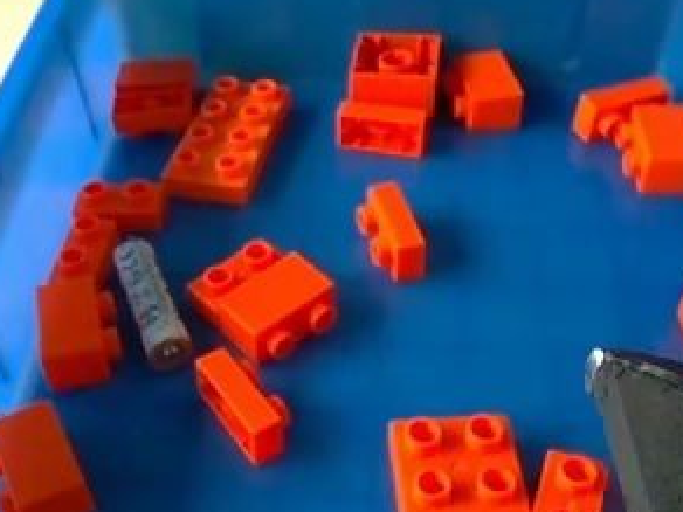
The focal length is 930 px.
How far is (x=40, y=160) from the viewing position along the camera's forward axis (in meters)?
0.275

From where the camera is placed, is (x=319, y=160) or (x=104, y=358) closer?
(x=104, y=358)

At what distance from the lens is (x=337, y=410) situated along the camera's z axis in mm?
249

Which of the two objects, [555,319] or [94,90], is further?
[94,90]

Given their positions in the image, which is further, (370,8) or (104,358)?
(370,8)

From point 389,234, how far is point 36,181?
0.107 m

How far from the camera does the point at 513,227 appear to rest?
0.993 feet

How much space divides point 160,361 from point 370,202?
8.5cm

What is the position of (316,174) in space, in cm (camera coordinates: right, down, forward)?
(-0.9, -2.8, 32.3)

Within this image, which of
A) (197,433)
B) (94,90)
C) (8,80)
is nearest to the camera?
(197,433)

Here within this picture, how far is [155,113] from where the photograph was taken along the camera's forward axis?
33.2 centimetres

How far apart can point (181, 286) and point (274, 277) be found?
1.31 inches

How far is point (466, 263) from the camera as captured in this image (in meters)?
0.291

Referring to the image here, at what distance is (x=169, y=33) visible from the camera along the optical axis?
13.88 inches

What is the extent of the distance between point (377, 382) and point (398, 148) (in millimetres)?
103

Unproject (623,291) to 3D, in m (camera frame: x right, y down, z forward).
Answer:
(0.080, 0.011, 0.283)

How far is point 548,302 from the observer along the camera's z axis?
0.913 ft

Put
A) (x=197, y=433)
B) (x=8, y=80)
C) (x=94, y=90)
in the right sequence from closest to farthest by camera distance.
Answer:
1. (x=197, y=433)
2. (x=8, y=80)
3. (x=94, y=90)

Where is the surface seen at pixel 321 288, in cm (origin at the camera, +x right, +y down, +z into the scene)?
(-0.6, 1.0, 26.2)

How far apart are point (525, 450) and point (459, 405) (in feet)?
0.067

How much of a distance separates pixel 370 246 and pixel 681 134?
10.8 cm

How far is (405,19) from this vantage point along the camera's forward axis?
0.352m

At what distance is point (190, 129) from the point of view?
1.054 feet
